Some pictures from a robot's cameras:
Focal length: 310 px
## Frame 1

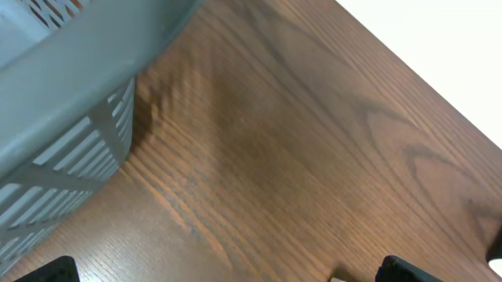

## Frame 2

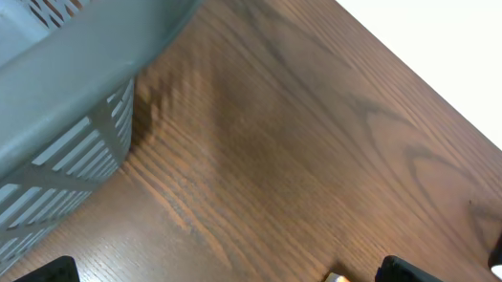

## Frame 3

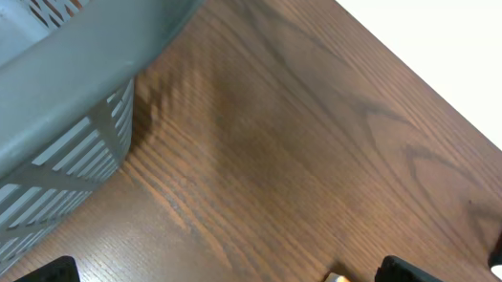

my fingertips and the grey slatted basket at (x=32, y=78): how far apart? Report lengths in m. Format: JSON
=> {"answer_m": 0.076}
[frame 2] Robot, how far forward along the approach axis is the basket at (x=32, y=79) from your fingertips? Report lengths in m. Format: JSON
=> {"answer_m": 0.010}
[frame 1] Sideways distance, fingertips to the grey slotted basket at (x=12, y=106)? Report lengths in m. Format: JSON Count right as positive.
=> {"right_m": -0.053}
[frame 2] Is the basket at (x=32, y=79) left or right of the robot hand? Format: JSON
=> {"answer": "left"}
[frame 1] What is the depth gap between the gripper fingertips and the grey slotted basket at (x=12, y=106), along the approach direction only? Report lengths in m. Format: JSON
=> {"answer_m": 0.006}
